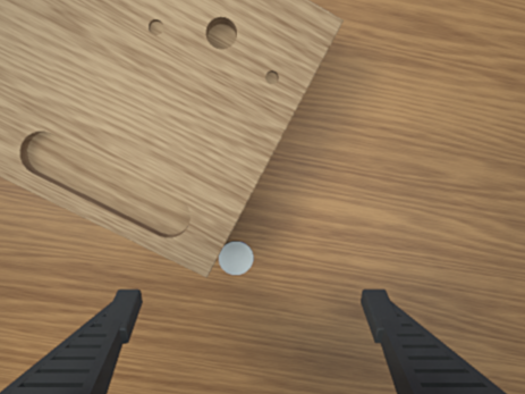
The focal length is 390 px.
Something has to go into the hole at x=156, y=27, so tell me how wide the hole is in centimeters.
0.6 centimeters.

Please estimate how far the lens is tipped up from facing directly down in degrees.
10°.

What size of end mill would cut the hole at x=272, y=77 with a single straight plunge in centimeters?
0.6 centimeters.

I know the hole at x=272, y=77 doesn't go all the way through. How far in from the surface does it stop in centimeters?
0.5 centimeters.

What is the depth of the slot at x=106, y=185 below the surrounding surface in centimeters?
0.7 centimeters.

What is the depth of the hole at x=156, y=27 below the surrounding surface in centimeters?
0.3 centimeters.

